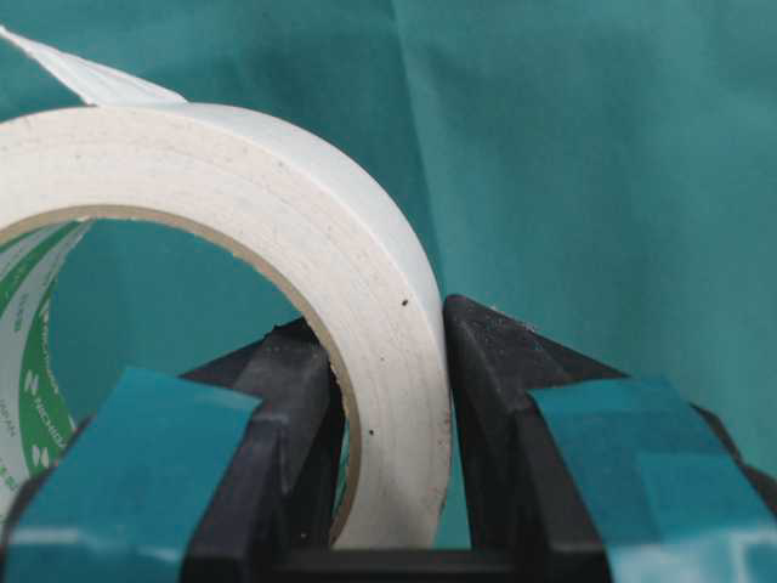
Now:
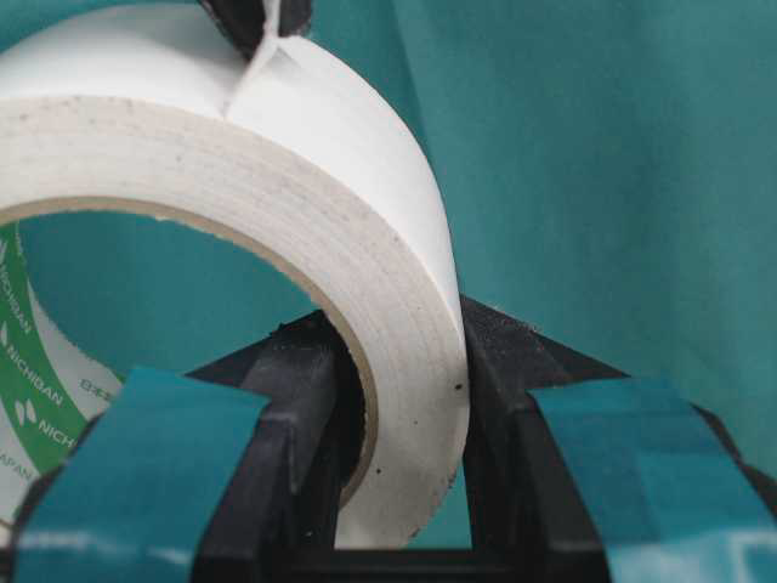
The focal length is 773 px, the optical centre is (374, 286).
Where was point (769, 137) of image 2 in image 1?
[707, 228]
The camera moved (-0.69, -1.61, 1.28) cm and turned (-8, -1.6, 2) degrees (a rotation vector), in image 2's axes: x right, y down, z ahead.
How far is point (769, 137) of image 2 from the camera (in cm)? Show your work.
Same point in image 1: (707, 228)
Lens distortion: small
Without the rotation = (707, 228) rotated by (8, 1.6, -2) degrees = (736, 104)
Parallax in x = 736 - 769 = -33 px
Pixels from centre = 736 - 374 = 362 px
Depth = (focal length * move right - pixels from centre * move ahead) / parallax = (773 * (-0.69) - 362 * 1.28) / (-33) = (-533.37 - 463.36) / (-33) = -996.73 / (-33) = 30.2 cm
